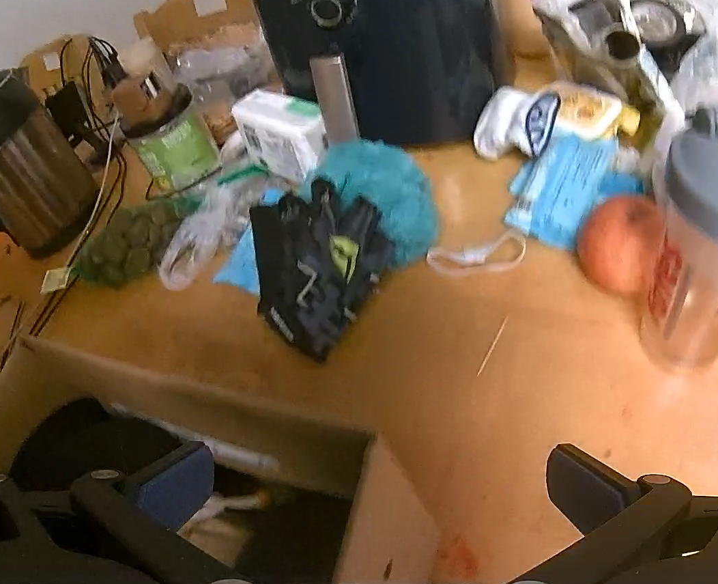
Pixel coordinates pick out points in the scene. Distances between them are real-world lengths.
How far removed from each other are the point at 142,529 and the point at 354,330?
1.197 ft

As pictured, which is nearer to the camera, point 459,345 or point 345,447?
point 345,447

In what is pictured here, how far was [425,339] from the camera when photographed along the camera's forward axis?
408 millimetres

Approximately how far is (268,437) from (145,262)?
0.383 metres

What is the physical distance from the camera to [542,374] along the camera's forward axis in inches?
14.25

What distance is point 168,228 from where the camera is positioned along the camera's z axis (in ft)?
1.786

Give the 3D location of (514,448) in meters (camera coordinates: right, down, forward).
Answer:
(0.108, 0.108, 0.334)

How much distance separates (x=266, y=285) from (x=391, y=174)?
0.146 m

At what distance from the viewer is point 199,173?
2.015 feet

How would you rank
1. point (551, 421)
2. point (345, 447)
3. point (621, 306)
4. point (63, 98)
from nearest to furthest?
point (345, 447) → point (551, 421) → point (621, 306) → point (63, 98)

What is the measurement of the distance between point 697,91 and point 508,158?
215 millimetres

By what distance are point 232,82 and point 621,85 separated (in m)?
0.556

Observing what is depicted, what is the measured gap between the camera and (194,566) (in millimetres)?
60

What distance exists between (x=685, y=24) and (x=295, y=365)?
0.508 metres

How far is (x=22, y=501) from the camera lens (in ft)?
0.236

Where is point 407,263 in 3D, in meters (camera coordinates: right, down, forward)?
(0.043, -0.026, 0.461)

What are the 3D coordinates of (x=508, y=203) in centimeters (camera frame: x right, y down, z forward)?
(14.3, -8.7, 47.7)

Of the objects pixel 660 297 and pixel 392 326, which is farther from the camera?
pixel 392 326

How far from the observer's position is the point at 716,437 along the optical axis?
0.955ft

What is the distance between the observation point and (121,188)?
0.701m

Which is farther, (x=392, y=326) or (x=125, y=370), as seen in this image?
(x=392, y=326)

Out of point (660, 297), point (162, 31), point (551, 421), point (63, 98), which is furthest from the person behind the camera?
point (162, 31)

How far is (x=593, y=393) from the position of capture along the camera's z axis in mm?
341
